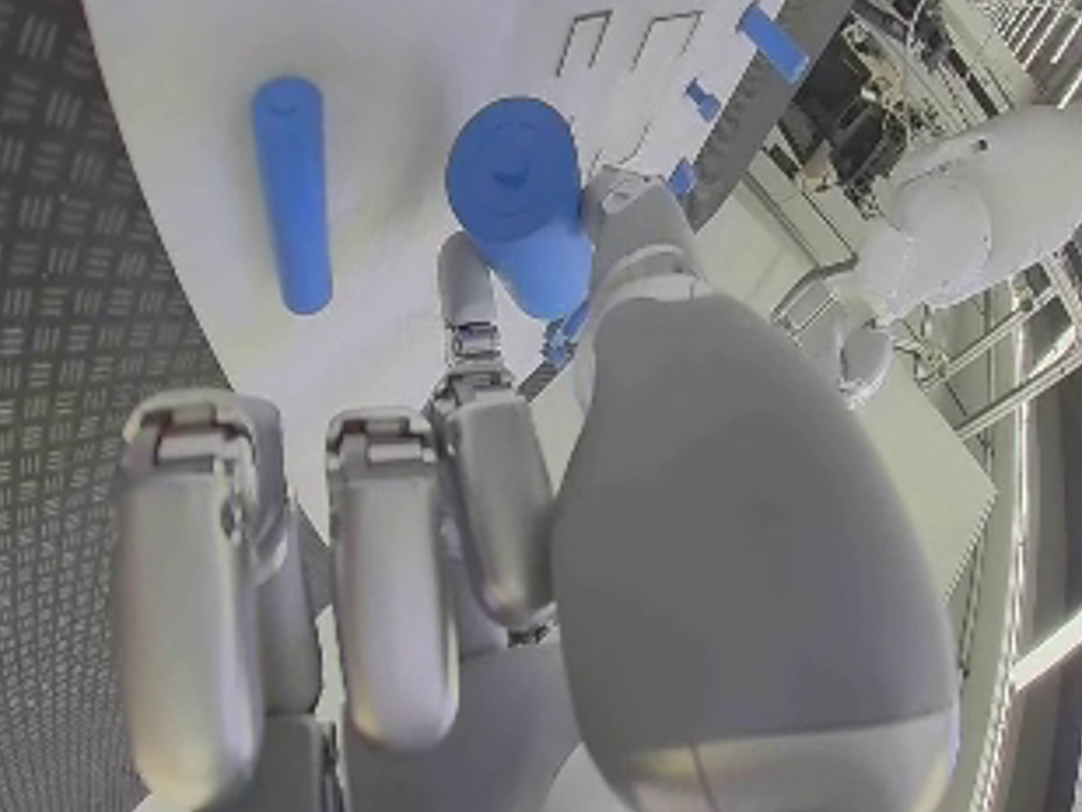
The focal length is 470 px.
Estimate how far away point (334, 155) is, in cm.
10.5
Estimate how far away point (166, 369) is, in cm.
10.1
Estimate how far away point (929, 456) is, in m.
1.063
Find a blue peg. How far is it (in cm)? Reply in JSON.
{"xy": [288, 183], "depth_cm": 8.2}
